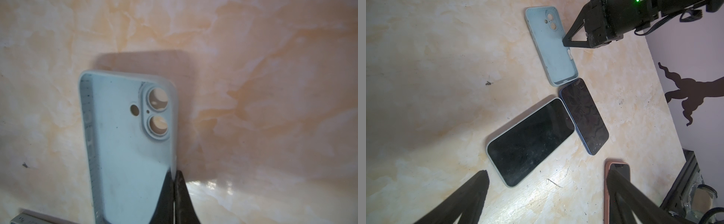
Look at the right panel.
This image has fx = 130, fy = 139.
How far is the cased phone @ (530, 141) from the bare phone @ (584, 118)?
0.125 m

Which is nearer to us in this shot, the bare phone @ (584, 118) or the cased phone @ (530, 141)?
the cased phone

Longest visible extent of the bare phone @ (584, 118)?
0.148 m

